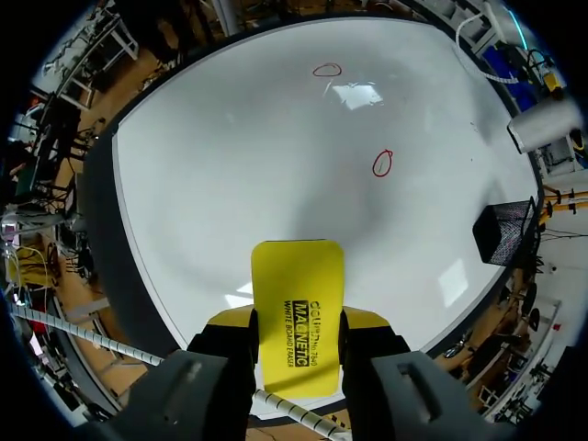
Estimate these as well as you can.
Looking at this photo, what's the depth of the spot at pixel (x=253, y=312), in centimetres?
8.8
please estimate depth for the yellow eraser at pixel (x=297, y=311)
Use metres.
0.089
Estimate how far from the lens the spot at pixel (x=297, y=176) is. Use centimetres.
20.3
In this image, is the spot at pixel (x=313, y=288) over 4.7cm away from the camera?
yes
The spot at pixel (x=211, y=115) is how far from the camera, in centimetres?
20.6
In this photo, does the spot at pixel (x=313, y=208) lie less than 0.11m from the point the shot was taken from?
no
